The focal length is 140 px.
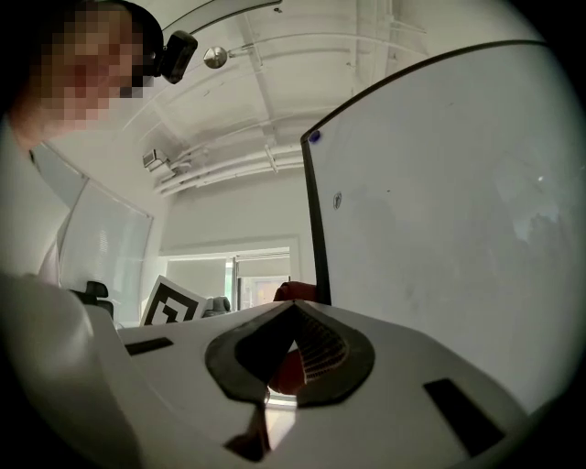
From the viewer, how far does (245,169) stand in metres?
1.60

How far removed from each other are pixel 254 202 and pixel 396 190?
1.73m

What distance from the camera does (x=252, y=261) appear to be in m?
1.64

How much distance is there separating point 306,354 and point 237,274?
1.76 meters

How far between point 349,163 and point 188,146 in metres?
2.97

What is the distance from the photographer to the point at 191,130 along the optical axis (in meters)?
1.62

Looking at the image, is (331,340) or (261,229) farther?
(261,229)

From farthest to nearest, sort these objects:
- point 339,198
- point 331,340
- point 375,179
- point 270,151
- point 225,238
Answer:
point 225,238 > point 270,151 > point 339,198 > point 375,179 > point 331,340

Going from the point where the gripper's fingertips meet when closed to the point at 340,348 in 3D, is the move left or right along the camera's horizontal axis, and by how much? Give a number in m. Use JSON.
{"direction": "right", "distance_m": 0.030}

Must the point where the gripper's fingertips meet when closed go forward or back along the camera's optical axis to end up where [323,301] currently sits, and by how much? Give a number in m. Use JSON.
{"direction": "forward", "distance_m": 0.065}

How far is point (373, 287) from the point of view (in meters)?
0.13

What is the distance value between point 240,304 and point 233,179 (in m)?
1.75

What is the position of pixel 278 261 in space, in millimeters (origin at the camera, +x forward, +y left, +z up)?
(1593, 192, -333)

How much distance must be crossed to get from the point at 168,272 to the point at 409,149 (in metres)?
2.81

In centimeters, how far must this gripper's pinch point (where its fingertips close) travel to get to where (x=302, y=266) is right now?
133.3

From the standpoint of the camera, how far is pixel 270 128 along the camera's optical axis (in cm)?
175.9

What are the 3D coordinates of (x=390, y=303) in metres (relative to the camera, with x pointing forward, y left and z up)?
(0.116, -0.097, -0.072)

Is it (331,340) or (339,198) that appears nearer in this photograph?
(331,340)

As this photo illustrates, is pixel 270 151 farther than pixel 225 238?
No

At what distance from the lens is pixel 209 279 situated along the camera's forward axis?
1611mm

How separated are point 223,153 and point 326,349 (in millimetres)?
2573

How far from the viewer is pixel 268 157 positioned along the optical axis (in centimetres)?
146.0

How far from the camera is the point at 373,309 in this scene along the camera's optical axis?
0.13 m

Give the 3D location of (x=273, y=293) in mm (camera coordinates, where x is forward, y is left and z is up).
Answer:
(1553, 260, -718)

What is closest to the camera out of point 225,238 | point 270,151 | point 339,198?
point 339,198

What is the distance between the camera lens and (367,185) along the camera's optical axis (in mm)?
163

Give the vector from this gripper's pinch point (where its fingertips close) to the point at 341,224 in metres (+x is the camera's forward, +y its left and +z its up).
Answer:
(0.073, -0.070, 0.064)
